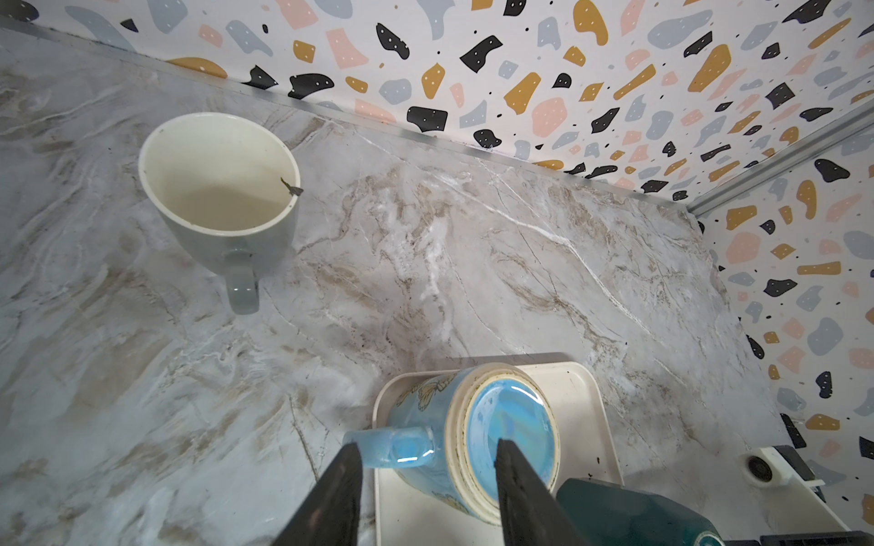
The answer for where the tray seen at <414, 520> is vertically in the image relative to the blue mug is down.
To line the handle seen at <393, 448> up with the gripper, the robot's other arm would have to move it in this image to the right.
From the tray seen at <414, 520>, the jaws are off to the right as seen in the photo.
Direction to move the gripper sideways, toward the blue mug: right.
